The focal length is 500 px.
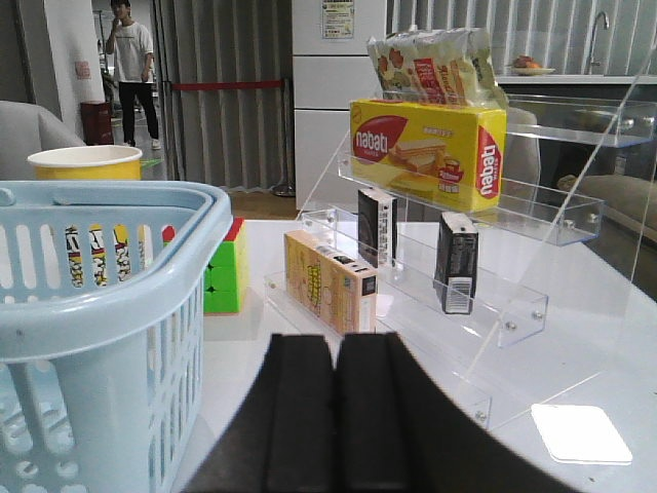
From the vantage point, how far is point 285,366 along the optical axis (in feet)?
0.328

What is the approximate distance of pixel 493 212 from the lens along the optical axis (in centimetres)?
47.2

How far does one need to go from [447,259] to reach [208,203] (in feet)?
0.644

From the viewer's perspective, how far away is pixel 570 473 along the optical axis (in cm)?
36.2

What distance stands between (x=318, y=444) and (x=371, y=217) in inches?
17.25

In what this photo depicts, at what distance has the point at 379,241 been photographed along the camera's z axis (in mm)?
509

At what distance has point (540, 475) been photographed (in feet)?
0.235

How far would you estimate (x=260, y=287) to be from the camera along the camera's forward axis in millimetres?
660

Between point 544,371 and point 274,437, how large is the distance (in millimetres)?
468

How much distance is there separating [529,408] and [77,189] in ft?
1.346

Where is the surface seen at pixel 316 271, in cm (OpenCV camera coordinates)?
(-0.9, 4.0, 54.1)

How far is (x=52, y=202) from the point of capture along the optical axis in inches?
15.92

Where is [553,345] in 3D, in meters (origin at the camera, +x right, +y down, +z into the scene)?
(0.236, 0.115, 0.527)

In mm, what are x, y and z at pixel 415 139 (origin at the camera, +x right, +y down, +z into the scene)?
(90, -95, 505)

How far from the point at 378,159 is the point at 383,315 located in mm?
176

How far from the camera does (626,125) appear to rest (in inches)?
15.15

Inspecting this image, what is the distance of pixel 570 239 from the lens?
392 millimetres

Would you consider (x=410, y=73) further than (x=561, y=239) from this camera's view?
Yes

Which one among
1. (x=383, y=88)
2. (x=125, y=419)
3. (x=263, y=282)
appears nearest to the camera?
(x=125, y=419)

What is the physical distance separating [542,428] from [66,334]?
1.189 ft

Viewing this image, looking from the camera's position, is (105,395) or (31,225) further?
(31,225)

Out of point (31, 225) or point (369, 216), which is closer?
point (31, 225)

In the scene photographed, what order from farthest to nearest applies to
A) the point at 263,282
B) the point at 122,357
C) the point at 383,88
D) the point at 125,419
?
1. the point at 263,282
2. the point at 383,88
3. the point at 125,419
4. the point at 122,357
